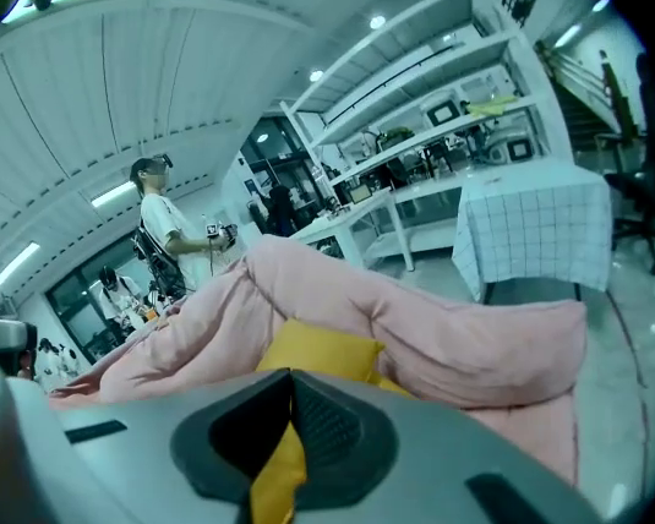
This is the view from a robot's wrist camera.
The estimated depth of the spot at pixel (400, 269) from the camera is 1.76 m.
Checking the spot at pixel (246, 219) against the spot at pixel (400, 137), the farther from the camera turns out to be the spot at pixel (246, 219).
From the lens, the spot at pixel (405, 146) is about 1.29 m away.
